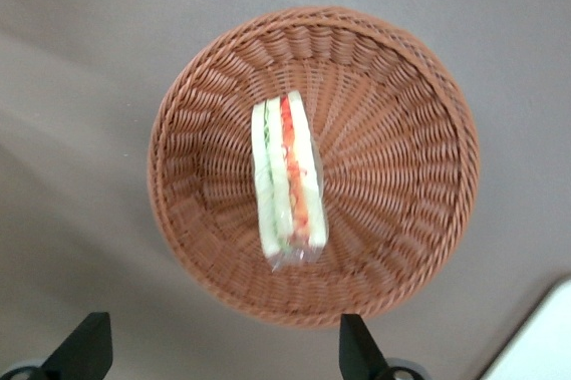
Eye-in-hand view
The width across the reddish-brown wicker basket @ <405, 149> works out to 29.0 cm.
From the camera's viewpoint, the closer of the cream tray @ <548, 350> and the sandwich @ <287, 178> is the sandwich.
